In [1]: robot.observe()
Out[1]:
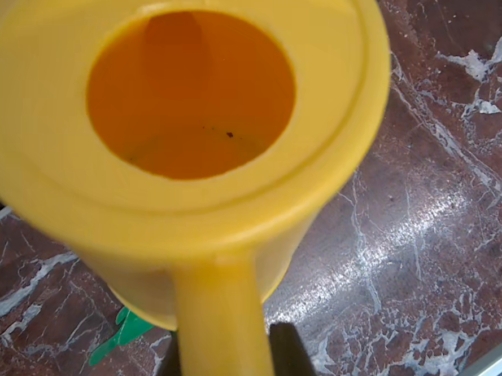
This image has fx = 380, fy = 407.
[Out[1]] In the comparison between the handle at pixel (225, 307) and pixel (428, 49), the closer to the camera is the handle at pixel (225, 307).
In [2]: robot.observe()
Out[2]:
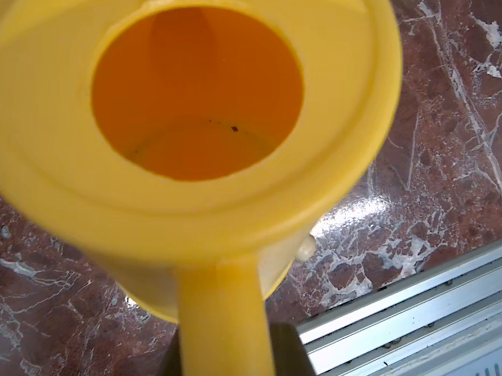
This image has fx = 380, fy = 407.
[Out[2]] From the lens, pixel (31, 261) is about 29.1 cm away.
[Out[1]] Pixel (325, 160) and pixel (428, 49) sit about 27.9 cm from each other.
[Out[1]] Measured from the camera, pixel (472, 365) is 32.4 cm away.
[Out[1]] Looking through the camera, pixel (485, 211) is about 31.2 cm away.
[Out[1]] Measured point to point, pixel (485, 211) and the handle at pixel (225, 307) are 31.3 cm apart.
